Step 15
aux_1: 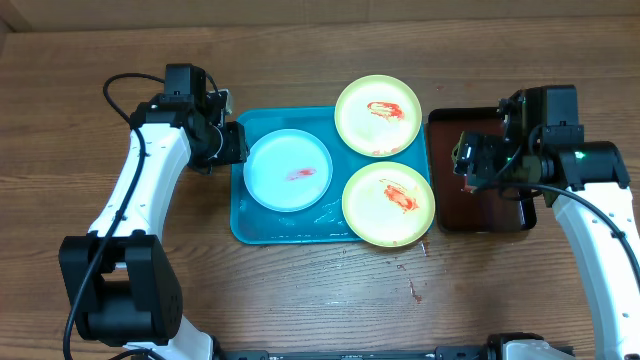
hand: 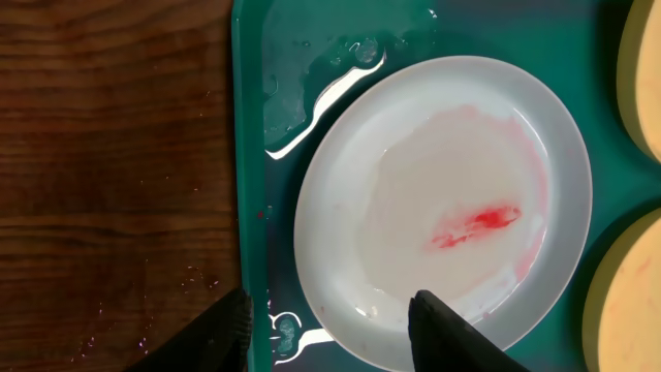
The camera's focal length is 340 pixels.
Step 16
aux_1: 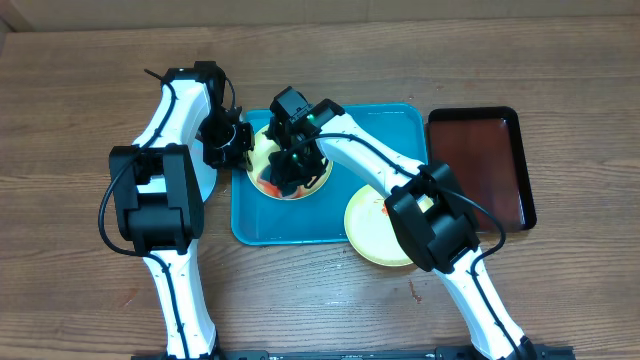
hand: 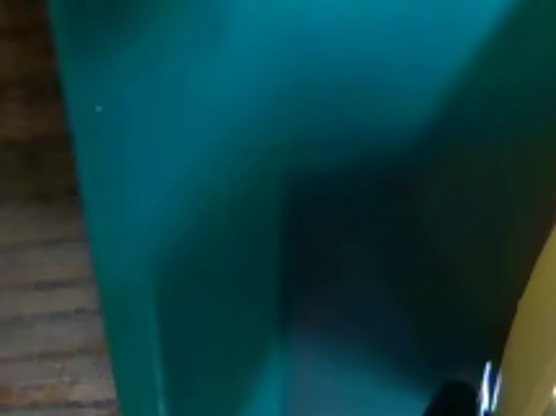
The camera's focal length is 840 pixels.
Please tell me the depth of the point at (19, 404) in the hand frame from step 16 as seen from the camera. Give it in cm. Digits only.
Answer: 9.8
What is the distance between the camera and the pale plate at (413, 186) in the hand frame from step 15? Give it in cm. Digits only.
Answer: 19.8
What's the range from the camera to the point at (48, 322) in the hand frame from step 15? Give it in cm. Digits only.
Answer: 17.4
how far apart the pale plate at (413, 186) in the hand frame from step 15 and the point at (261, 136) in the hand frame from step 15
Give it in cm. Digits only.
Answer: 9.2
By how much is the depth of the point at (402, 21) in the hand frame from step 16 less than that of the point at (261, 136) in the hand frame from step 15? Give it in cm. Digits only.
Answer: 11.3
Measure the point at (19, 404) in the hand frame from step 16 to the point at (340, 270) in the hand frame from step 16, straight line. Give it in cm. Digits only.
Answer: 3.8
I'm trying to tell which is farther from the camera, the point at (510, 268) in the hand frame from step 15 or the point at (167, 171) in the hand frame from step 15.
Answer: point at (510, 268) in the hand frame from step 15
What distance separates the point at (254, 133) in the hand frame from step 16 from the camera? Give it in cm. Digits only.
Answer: 7.1
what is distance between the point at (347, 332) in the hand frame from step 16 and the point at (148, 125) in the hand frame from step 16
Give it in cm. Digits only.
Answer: 3.3
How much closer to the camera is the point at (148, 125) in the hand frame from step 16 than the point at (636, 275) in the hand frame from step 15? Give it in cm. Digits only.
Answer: 17.7
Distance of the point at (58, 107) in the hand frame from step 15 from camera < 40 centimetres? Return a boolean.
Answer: true
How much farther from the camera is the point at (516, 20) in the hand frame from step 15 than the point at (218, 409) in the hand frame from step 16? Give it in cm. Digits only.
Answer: 10.0
